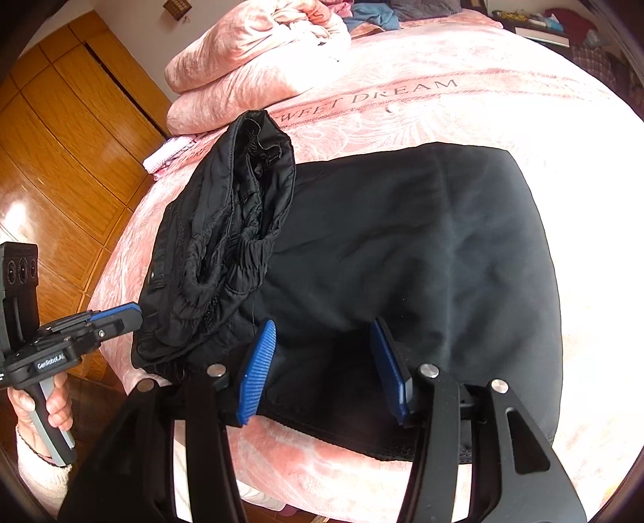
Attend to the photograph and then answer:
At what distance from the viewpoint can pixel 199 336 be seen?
0.16 metres

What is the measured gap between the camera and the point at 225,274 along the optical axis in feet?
0.52

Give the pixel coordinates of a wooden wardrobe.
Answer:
[60,141]

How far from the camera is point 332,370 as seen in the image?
123 mm

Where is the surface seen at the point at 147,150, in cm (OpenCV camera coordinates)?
(-158.3, -102.2, 162.6)

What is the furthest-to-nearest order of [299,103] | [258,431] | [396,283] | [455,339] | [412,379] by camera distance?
1. [299,103]
2. [258,431]
3. [396,283]
4. [455,339]
5. [412,379]

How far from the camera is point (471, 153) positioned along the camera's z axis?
0.15 metres

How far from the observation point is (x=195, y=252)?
0.461ft

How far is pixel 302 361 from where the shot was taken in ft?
0.44

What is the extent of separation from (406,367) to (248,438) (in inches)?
5.95

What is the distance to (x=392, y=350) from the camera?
3.46 inches

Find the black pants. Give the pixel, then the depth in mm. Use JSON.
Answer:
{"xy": [423, 258], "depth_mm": 123}

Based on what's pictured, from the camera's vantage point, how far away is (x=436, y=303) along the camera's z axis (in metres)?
0.11

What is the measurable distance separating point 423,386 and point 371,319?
0.191 ft

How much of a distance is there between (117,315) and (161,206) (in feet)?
1.79

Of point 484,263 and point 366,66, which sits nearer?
point 484,263

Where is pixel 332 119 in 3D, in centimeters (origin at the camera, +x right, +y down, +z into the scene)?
(1.4, -24.7, 37.2)

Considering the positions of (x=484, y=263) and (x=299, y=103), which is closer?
(x=484, y=263)

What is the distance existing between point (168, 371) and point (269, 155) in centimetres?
20.9
